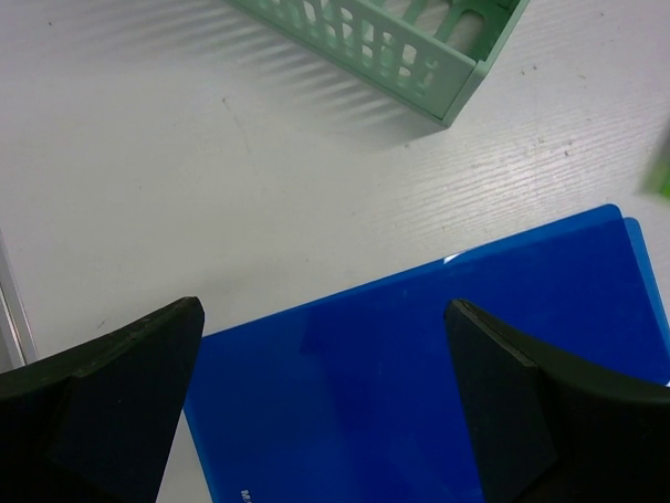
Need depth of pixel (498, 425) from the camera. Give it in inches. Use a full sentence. The estimated depth of pixel (498, 425) from the camera is 3.9 inches.
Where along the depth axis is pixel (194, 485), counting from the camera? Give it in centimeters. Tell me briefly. Pixel (194, 485) is at a depth of 29.2 centimeters.
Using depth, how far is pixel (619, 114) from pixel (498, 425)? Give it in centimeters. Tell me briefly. The Euclidean distance from pixel (619, 114) to pixel (498, 425) measures 25.4 centimeters.
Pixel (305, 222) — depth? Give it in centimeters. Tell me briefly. The z-distance from the camera to pixel (305, 222) is 28.5 centimeters.
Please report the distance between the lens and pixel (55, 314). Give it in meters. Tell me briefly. The distance between the lens and pixel (55, 314) is 0.299 meters.
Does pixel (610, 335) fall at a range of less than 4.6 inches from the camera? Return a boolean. False
